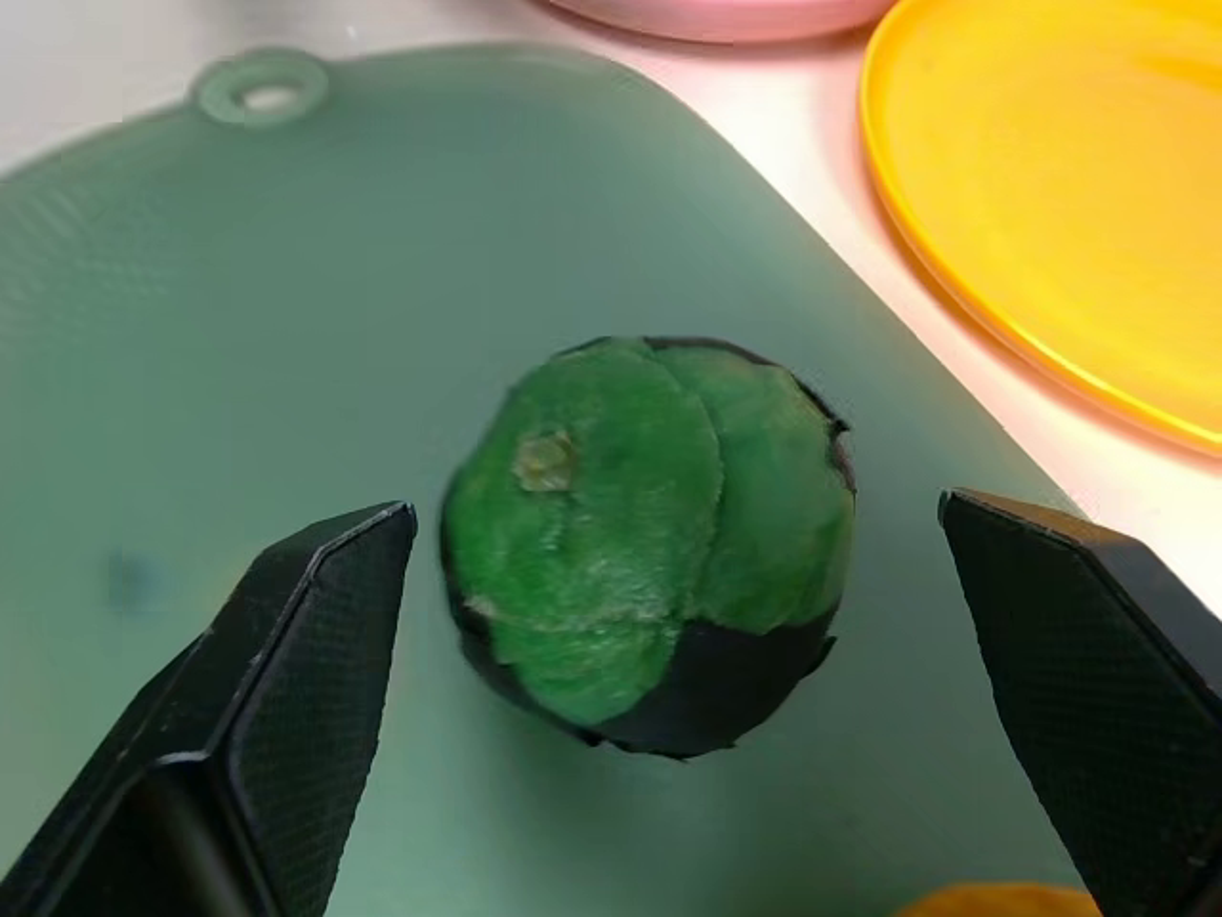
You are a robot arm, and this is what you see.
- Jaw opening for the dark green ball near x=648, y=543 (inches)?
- 2 inches.
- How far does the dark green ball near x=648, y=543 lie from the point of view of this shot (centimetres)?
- 9 centimetres.
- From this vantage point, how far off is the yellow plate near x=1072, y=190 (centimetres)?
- 21 centimetres.
